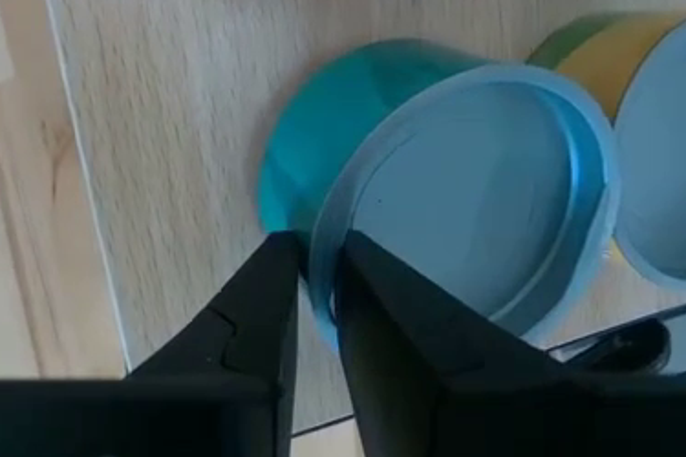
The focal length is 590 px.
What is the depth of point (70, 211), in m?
0.268
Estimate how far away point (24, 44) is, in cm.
25.1
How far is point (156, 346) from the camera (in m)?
0.133
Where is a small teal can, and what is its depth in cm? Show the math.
Pixel: (443, 150)
Endpoints: (258, 194), (618, 185)
Size in pixels = √((618 − 258)² + (194 − 185)²) = 360 px
Real size ≈ 7.6 cm
Distance = focal length × real size / size in pixels = 590 × 7.6 / 360 = 12.5 cm
